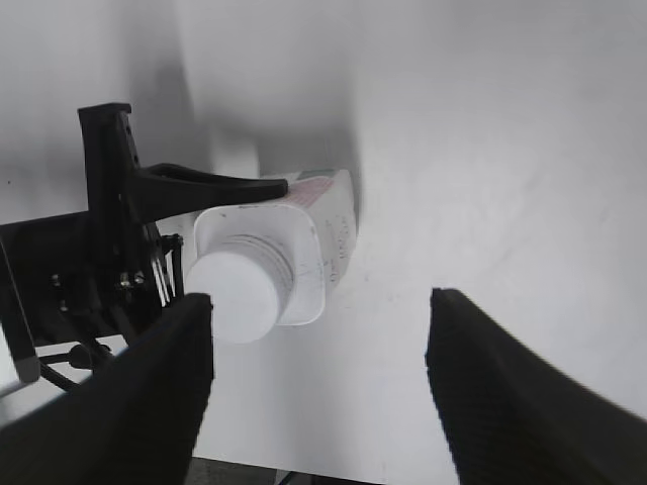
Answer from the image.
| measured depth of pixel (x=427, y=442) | 0.336 metres. |
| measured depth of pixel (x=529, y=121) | 0.256 metres. |
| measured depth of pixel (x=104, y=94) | 0.313 metres. |
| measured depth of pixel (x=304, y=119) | 0.286 metres. |
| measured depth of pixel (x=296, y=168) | 0.296 metres. |
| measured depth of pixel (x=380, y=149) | 0.280 metres. |
